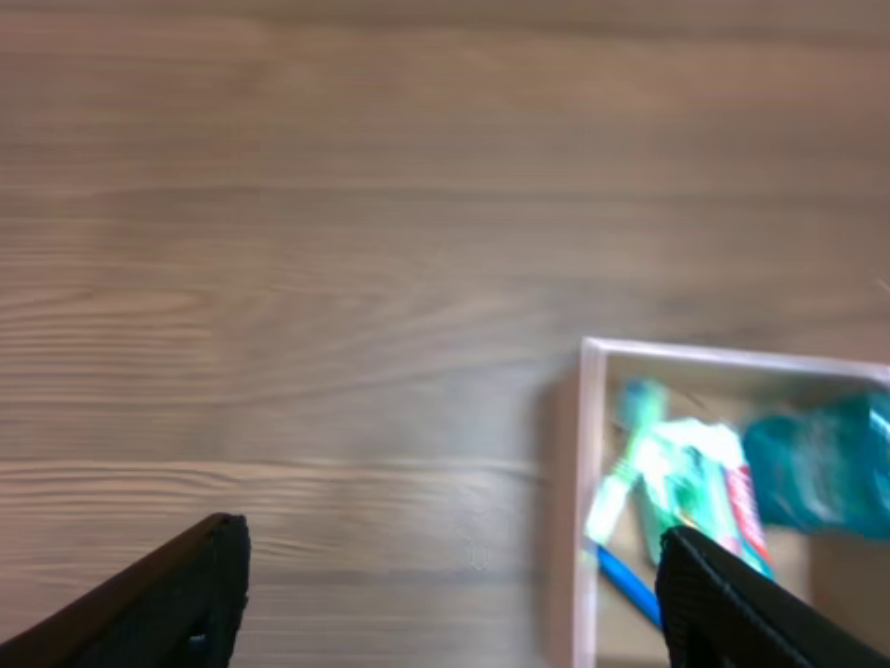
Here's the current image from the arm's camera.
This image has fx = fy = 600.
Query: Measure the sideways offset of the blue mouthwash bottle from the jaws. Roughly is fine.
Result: Right: 0.21 metres
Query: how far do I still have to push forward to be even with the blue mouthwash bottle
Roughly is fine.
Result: Roughly 0.18 metres
